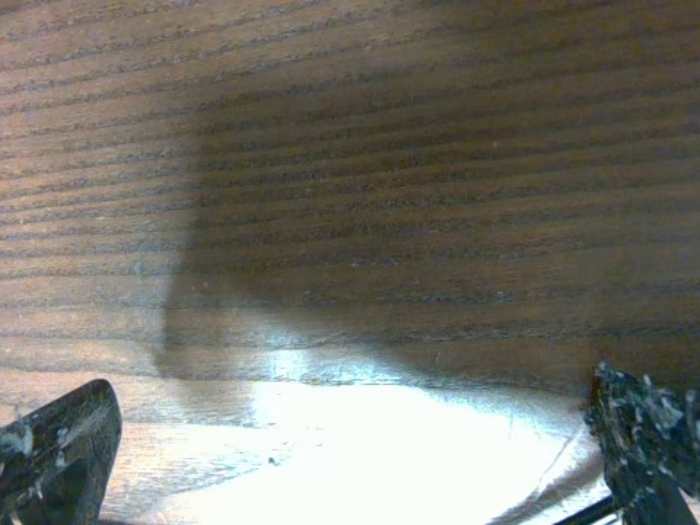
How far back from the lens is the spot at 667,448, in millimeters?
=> About 72 millimetres.
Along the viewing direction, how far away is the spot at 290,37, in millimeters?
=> Roughly 92 millimetres.
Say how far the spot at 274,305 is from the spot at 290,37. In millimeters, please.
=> The distance is about 55 millimetres.
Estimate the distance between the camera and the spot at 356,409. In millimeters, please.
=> That's 107 millimetres.
